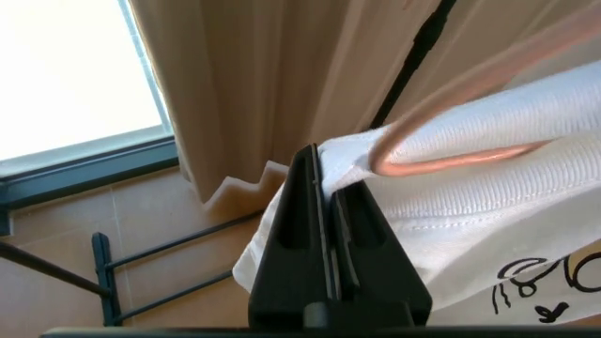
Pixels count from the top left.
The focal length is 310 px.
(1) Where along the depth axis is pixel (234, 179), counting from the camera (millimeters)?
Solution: 1199 millimeters.
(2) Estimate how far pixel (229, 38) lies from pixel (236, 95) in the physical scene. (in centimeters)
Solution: 16.4 centimeters.
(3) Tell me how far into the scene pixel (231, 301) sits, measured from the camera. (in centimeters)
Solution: 96.8 centimeters.
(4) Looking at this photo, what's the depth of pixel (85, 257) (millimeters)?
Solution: 969 millimeters.
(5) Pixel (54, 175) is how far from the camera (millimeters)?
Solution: 1042 millimeters.
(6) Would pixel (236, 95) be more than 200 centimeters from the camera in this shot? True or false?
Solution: False.
